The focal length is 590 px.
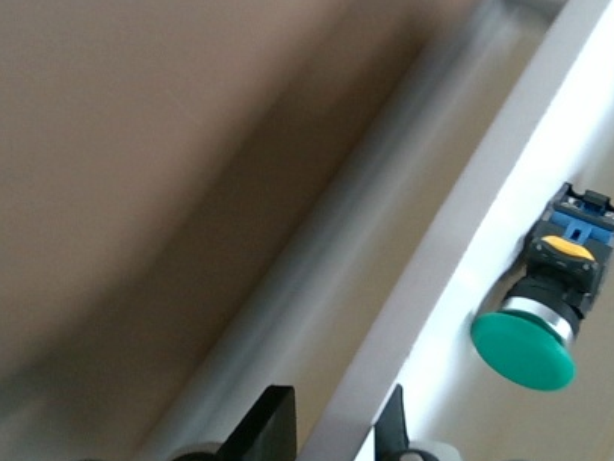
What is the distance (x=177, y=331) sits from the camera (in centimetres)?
21.5

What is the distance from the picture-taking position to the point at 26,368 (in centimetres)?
17.2

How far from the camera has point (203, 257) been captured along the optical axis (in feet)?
0.679

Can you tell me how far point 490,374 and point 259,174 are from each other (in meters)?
0.137

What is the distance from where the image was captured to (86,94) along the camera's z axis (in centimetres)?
14.5

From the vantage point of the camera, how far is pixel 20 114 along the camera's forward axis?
0.135 metres

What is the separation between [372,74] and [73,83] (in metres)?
0.126

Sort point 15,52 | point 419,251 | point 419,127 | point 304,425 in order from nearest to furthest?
point 15,52
point 419,251
point 304,425
point 419,127

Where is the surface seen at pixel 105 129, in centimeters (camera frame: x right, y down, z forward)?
(-5.1, -2.6, 15.3)

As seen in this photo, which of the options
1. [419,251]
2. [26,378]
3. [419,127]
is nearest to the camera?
[419,251]

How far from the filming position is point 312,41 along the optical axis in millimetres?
197

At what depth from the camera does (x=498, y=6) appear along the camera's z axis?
261 millimetres

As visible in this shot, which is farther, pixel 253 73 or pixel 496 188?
pixel 253 73

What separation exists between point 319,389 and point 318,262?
50 millimetres

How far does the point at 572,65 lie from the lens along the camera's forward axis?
0.156m

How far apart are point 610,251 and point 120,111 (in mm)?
174

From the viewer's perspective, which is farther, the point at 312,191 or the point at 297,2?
the point at 312,191

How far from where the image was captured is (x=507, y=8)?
261mm

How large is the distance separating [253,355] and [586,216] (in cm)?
14.2

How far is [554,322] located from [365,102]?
11.3 cm

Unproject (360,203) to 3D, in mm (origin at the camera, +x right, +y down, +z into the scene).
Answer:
(23, -12, 246)

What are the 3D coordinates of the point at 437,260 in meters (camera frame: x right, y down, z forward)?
(0.033, 0.008, 0.146)

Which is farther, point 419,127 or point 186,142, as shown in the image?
point 419,127
